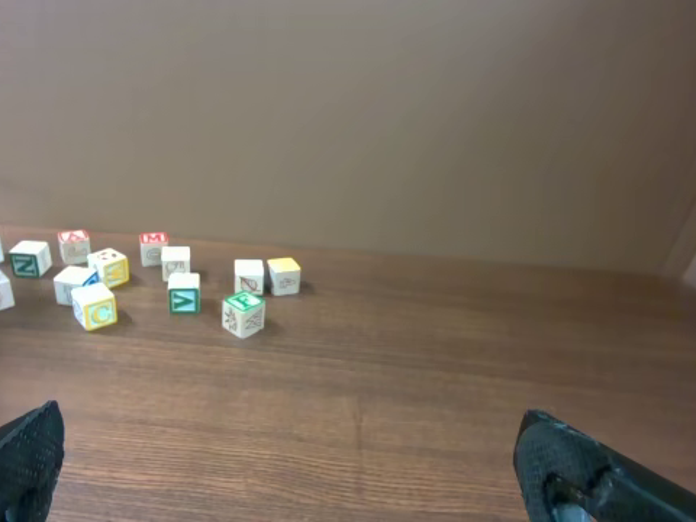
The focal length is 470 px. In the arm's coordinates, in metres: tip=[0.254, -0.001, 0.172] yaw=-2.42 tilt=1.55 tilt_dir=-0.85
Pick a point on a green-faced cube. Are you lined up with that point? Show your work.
Green-faced cube: at (186, 295)
Where the gripper would land if it went straight down: below the image
Error right in the image ≈ -0.089 m
Error up in the image ≈ 0.332 m
Image right, in the arm's axes = (cos(yaw), sin(yaw)) = (cos(-2.42), sin(-2.42)) = (-0.751, -0.661)
Image up, in the arm's axes = (-sin(yaw), cos(yaw)) = (0.661, -0.751)
Move = error right × image right + error up × image up = -0.089 × (-0.751, -0.661) + 0.332 × (0.661, -0.751) = (0.286, -0.191) m
Goal = tip + move = (0.254, -0.001) + (0.286, -0.191) = (0.540, -0.192) m
Length of the move = √(0.286² + (-0.191)²) = 0.344 m
Lined up (within 0.02 m)? 0.344 ≥ 0.02, so no
